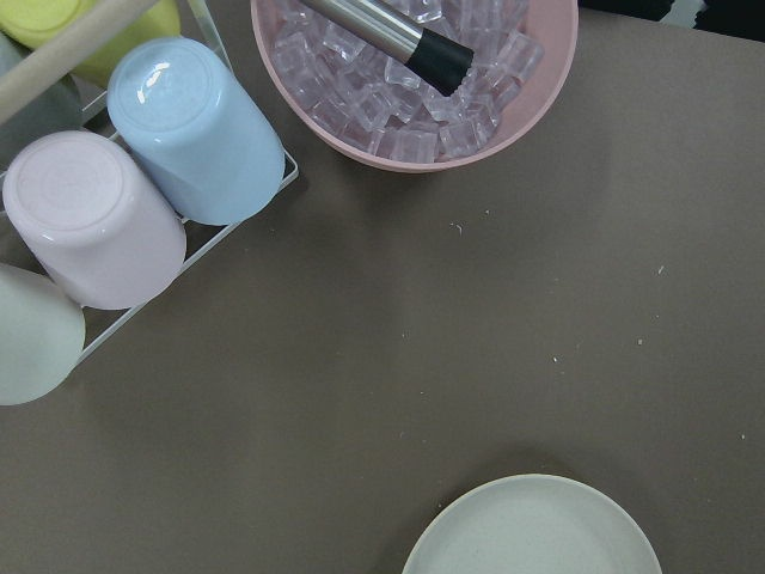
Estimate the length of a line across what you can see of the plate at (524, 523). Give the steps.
Actual size: about 15.1 cm
Opposite edges: (430, 524), (636, 524)
Apparent size = 636 - 430 = 206 px
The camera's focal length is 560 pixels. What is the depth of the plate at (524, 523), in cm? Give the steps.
Distance = focal length * actual size / apparent size = 560 * 15.1 / 206 = 41.0 cm
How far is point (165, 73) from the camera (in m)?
0.251
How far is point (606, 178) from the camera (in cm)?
43.8
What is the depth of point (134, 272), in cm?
28.3
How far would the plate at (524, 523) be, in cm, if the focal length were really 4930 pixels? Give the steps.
Distance = focal length * actual size / apparent size = 4930 * 15.1 / 206 = 361.4 cm
